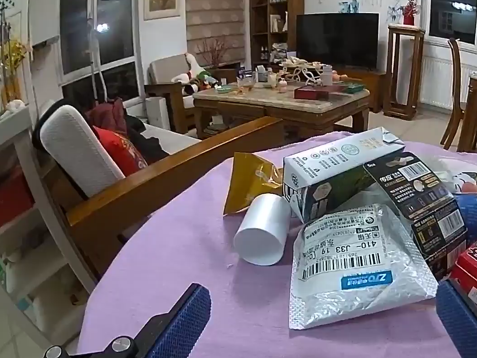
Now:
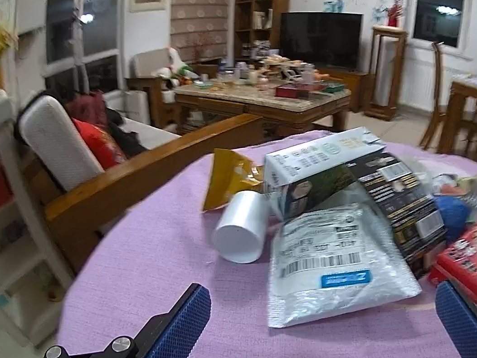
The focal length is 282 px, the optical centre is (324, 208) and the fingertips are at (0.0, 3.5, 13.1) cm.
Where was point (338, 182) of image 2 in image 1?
[358, 183]
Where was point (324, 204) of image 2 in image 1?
[345, 205]
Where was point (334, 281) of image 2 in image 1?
[355, 282]
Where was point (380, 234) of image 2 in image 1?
[401, 234]
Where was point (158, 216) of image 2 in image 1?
[179, 220]
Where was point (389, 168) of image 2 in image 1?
[409, 168]
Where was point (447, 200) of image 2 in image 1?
[468, 199]
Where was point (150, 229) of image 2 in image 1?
[170, 233]
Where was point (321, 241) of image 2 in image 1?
[342, 242]
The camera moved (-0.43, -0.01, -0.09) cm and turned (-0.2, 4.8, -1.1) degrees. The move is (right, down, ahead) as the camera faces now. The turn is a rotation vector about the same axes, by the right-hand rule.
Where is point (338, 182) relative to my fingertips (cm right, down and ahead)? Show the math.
Same point in image 1: (358, 183)
Lens distortion: small
Corrected for the turn = (358, 183) rotated by (0.2, -4.8, 1.1) degrees = (335, 183)
Disparity in x = 335 − 338 = -3 px, too small to triangulate
Depth by eye ≈ 23.6 cm
Right of the camera = (x − centre x) × depth ÷ focal length = (338 − 324) × 23.6 ÷ 282 = 1.2 cm
Down from the camera = (y − centre y) × depth ÷ focal length = (182 − 208) × 23.6 ÷ 282 = -2.2 cm
From the fingertips = (right, down, depth) − fingertips = (1.2, -2.2, 23.6) − (0.0, 3.5, 13.1) = (1.2, -5.7, 10.5) cm
Between the fingers? no
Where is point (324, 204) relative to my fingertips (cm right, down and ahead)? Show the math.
Same point in image 1: (345, 205)
Lens distortion: small
Corrected for the turn = (345, 205) rotated by (0.2, -4.8, 1.1) degrees = (321, 204)
Disparity in x = 321 − 324 = -3 px, too small to triangulate
Depth by eye ≈ 23.7 cm
Right of the camera = (x − centre x) × depth ÷ focal length = (324 − 324) × 23.7 ÷ 282 = 0.0 cm
Down from the camera = (y − centre y) × depth ÷ focal length = (204 − 208) × 23.7 ÷ 282 = -0.3 cm
From the fingertips = (right, down, depth) − fingertips = (0.0, -0.3, 23.7) − (0.0, 3.5, 13.1) = (0.0, -3.8, 10.6) cm
Between the fingers? no
